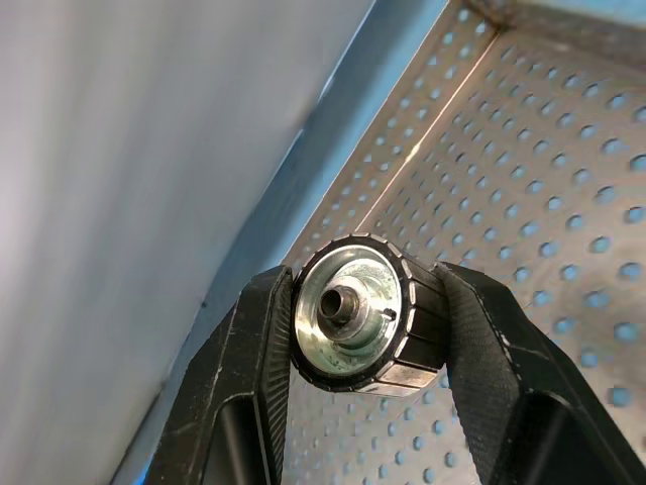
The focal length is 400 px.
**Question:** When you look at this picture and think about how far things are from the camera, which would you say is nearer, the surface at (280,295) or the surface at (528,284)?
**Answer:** the surface at (280,295)

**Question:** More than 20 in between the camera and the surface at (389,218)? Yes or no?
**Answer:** no

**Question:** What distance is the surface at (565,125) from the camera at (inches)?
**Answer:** 7.0 in

